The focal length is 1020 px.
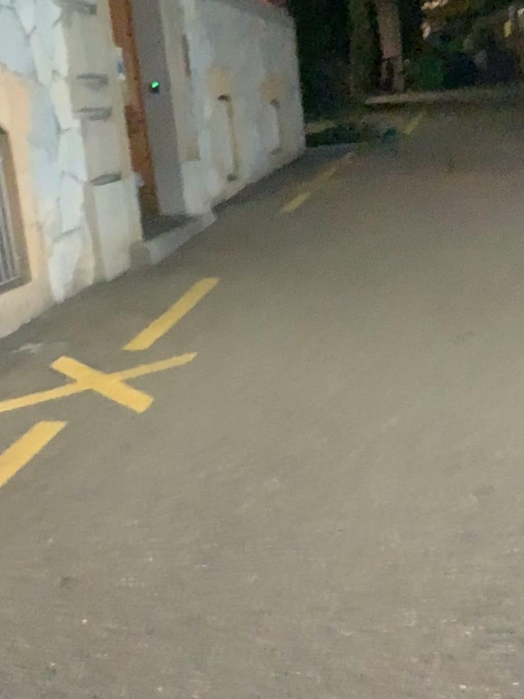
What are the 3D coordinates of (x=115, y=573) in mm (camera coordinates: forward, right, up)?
(3228, -456, -699)

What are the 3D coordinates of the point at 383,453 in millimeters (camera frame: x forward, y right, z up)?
(3977, 475, -406)

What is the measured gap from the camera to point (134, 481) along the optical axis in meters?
3.91

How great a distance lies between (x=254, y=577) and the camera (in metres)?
3.11

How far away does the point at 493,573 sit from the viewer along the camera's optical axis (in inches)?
118

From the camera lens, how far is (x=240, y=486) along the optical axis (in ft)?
12.5

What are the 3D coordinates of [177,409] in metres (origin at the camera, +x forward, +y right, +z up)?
(4.63, -0.38, -0.27)

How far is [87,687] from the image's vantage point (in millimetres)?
2635

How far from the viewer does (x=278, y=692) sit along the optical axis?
2.52 meters

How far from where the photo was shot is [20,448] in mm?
4349

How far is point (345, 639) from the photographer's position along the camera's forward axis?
8.93 feet

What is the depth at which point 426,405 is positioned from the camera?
4443 mm
